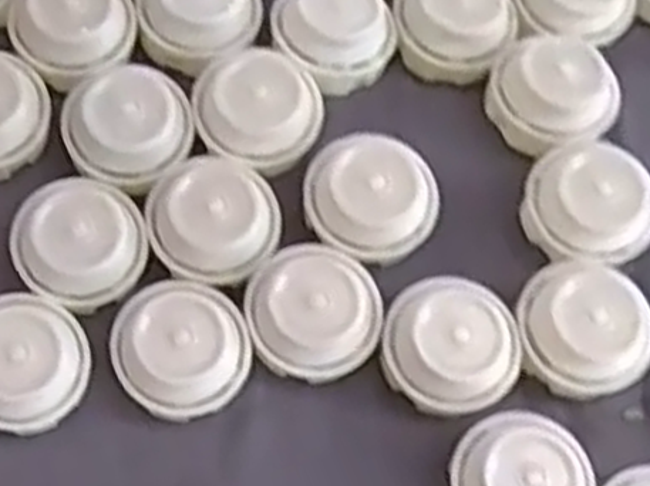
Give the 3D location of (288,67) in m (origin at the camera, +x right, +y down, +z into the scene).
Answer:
(-0.020, -0.090, 0.590)

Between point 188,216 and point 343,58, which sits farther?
point 343,58

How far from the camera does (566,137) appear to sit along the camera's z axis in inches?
23.93

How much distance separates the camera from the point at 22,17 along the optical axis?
0.59 meters

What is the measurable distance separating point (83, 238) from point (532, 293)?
0.732ft

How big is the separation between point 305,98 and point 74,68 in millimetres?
121

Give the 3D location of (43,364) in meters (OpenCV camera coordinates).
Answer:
(-0.130, 0.056, 0.503)

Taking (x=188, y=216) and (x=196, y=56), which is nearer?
(x=188, y=216)

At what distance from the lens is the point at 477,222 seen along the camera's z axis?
2.003ft

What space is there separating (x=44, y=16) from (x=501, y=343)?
291 mm

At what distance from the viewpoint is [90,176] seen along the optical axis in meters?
0.55

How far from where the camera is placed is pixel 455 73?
63.2 cm

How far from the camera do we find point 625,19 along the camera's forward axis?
653 millimetres

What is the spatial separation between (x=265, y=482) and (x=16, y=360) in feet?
0.42

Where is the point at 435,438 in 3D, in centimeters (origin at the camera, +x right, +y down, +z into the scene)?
(5.4, 9.5, 54.7)

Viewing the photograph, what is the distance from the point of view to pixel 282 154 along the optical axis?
582mm

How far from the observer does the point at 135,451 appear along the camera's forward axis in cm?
51.3

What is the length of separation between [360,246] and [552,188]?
101 millimetres

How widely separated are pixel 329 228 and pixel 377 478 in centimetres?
12.7

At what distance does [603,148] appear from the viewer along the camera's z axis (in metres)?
0.60
